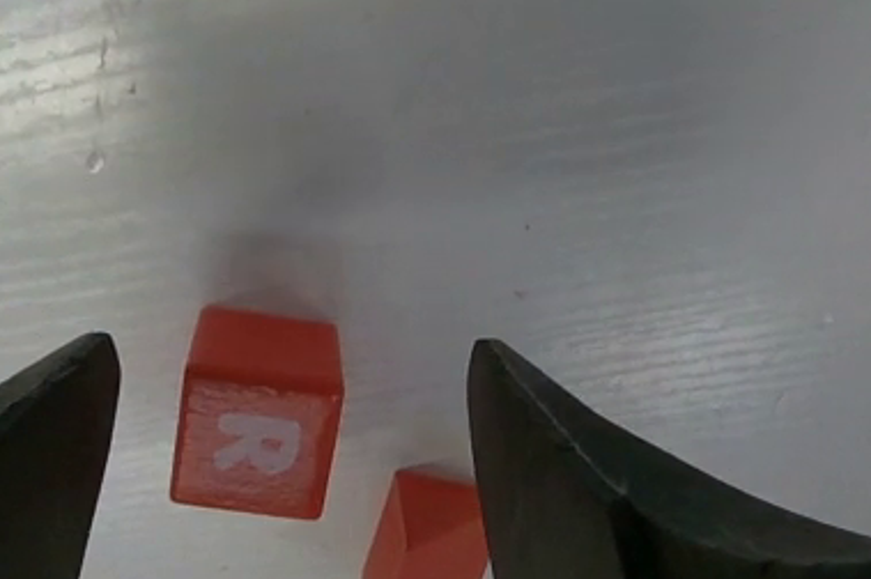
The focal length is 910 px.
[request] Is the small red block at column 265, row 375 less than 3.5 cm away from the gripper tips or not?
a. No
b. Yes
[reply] b
